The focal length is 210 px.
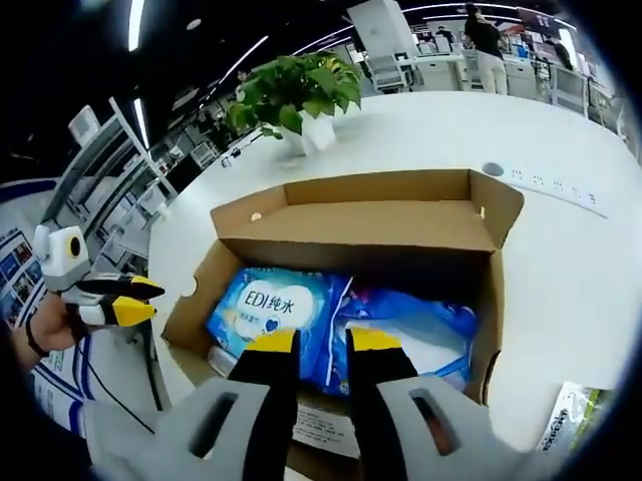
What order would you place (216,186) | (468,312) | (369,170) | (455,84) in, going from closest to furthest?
(468,312), (369,170), (216,186), (455,84)

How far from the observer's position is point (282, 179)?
0.517 m

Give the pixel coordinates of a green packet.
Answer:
(568, 432)

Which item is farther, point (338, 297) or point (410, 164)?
point (410, 164)

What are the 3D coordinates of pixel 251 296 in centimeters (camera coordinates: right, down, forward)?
(-8.3, 7.0, 23.2)

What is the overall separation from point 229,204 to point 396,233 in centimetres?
22.3

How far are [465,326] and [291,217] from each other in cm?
22.6

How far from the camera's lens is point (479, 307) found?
0.337ft

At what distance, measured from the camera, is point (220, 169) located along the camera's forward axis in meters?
1.029

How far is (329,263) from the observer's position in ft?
0.598

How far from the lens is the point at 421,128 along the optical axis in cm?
41.7

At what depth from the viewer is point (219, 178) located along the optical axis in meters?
0.882

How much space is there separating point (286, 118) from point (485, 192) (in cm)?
39.0

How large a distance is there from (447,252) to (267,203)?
27.6 cm

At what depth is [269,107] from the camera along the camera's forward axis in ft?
1.377

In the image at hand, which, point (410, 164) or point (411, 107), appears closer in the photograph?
point (410, 164)

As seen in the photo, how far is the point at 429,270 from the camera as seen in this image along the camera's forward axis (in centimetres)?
13.2

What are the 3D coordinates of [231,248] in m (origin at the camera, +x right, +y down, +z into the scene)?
(-0.116, 0.015, 0.254)
